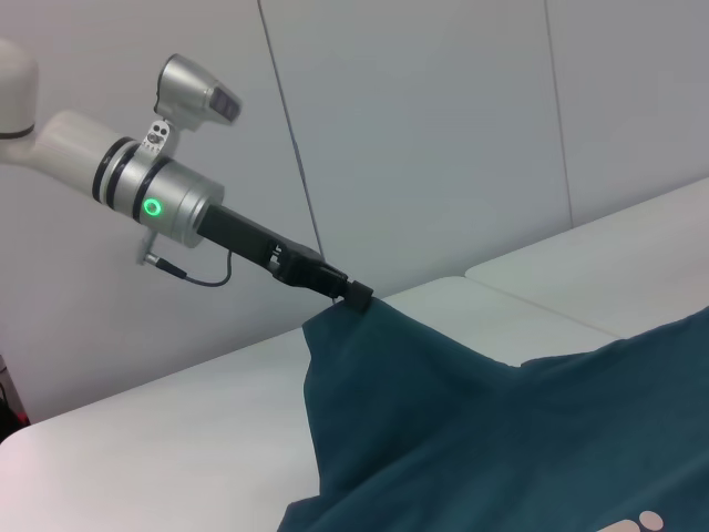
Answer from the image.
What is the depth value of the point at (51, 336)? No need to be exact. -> 801 mm
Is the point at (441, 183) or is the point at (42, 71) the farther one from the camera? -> the point at (441, 183)
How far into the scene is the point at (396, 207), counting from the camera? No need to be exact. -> 911 mm
